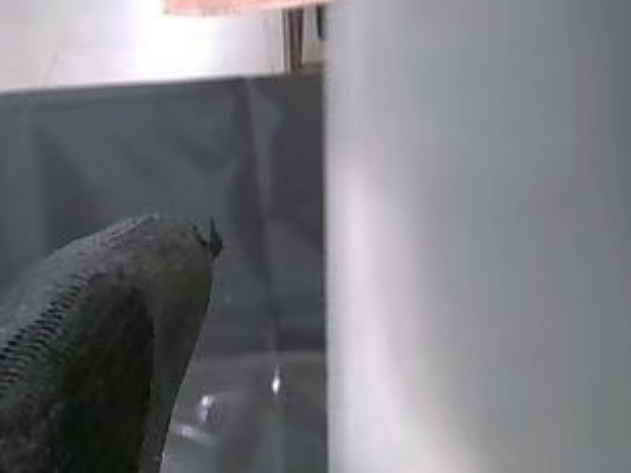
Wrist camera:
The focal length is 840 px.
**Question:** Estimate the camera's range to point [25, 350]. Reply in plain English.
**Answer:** Roughly 7.0 centimeters.

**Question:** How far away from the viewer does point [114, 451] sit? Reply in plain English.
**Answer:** Its depth is about 7.4 centimeters.

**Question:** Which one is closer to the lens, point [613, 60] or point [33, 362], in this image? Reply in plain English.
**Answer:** That would be point [613, 60].

